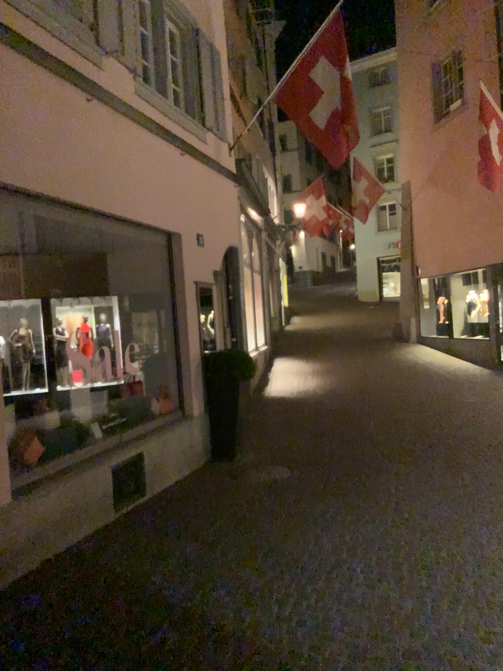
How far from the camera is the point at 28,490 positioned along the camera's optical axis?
3.90 metres

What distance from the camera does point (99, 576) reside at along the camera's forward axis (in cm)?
371

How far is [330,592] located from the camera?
3.58 meters

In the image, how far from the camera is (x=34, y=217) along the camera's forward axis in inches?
173

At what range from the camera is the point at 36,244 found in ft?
15.3

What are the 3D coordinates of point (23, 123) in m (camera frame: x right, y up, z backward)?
(-1.61, 1.46, -3.99)

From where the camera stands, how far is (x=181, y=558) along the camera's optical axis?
4016 mm

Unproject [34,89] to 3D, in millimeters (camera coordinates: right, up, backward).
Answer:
(-1580, 1745, -4105)

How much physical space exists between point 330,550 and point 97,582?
5.54 feet

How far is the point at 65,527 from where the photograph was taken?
167 inches

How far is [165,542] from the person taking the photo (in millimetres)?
4277

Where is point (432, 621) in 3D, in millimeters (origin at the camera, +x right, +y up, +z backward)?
(1066, -1716, -3293)

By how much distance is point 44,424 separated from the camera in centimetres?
458

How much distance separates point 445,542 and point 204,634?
7.39ft
